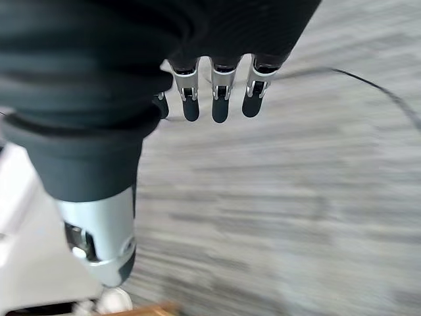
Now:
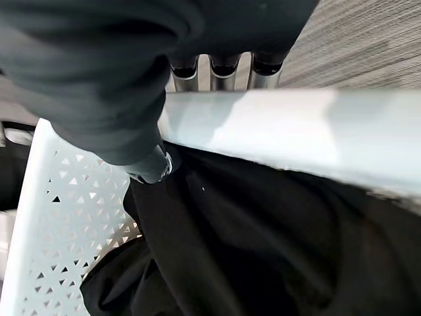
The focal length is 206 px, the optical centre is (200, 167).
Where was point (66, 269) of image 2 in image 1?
out of view
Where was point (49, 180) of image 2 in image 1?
out of view
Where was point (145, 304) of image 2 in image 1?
out of view
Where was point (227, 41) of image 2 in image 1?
on the gripper
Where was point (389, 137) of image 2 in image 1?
out of view
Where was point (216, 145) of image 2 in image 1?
out of view
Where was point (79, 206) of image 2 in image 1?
out of view
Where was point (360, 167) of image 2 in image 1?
out of view
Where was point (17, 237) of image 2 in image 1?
out of view
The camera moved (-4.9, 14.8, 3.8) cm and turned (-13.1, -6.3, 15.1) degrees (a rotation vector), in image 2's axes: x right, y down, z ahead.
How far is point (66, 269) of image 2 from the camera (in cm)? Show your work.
Match in image 1: out of view, so can't triangulate
Depth by eye: about 15.2 cm
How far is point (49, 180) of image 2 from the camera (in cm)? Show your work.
Match in image 1: out of view, so can't triangulate
Depth by eye: about 13.1 cm
